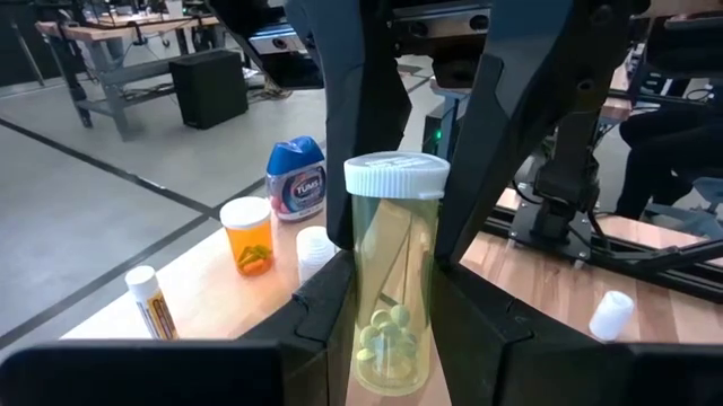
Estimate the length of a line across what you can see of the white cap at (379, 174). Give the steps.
Real size ≈ 2.6 cm
Endpoints: (344, 173), (446, 176)
Size in the image = √((446 - 344)² + (176 - 173)²) = 102 px
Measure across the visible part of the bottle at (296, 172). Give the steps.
Real size ≈ 9.5 cm
Endpoints: (296, 138), (296, 220)
Size in the image = 220 - 138 = 82 px
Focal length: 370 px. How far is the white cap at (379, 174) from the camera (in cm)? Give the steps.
Distance from the camera = focal length × real size / size in the image = 370 × 2.6 / 102 = 9.4 cm
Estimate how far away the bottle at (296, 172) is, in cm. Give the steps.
Distance from the camera = focal length × real size / size in the image = 370 × 9.5 / 82 = 42.9 cm
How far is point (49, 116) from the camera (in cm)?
333.3
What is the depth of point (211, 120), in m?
3.158
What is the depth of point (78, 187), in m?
2.333
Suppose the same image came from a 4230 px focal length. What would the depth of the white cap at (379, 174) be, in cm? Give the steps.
Distance from the camera = focal length × real size / size in the image = 4230 × 2.6 / 102 = 107.8 cm
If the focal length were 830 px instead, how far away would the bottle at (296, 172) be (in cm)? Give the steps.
Distance from the camera = focal length × real size / size in the image = 830 × 9.5 / 82 = 96.2 cm
